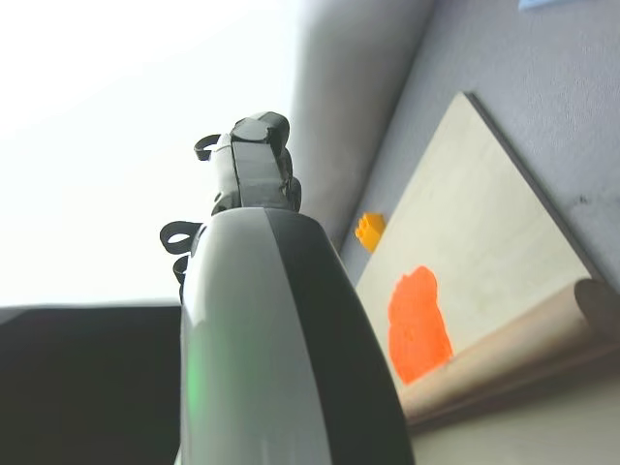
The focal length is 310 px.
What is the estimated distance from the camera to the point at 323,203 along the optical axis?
0.40 m

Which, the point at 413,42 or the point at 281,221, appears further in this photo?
the point at 413,42

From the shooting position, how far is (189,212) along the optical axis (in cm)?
40.7

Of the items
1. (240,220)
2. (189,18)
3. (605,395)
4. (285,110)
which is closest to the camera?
(240,220)

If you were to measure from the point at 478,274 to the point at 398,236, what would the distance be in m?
0.10

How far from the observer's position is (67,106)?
275mm

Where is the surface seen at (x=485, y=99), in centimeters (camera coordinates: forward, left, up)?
(18.8, -10.4, 10.0)

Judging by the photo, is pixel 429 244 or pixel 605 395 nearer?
pixel 605 395

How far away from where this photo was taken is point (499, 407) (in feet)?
0.58

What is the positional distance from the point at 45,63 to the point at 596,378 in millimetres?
437

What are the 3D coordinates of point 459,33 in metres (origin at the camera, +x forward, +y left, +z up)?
(0.209, -0.097, 0.159)

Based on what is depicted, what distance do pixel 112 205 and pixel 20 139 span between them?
0.11m

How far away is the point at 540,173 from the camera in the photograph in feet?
0.51

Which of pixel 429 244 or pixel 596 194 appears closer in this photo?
pixel 596 194

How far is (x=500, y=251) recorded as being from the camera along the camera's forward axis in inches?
6.91

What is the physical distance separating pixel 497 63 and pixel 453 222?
100mm

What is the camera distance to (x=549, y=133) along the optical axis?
149mm

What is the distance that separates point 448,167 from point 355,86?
0.14 metres

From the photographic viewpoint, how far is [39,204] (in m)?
0.36

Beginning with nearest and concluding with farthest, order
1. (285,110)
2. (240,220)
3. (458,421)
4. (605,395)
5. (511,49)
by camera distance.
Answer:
(240,220) < (605,395) < (511,49) < (458,421) < (285,110)

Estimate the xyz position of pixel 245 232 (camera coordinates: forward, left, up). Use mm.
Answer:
(73, 18, 6)

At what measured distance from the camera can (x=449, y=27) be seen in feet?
0.72

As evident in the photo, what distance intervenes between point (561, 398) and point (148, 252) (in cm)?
50.2
